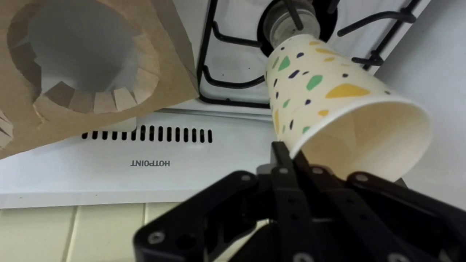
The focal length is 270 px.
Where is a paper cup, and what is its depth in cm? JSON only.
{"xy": [358, 128], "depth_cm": 20.5}
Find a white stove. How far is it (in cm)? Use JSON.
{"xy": [75, 172], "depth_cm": 29.8}
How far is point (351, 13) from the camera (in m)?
0.32
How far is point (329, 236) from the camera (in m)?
0.09
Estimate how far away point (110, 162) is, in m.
0.31
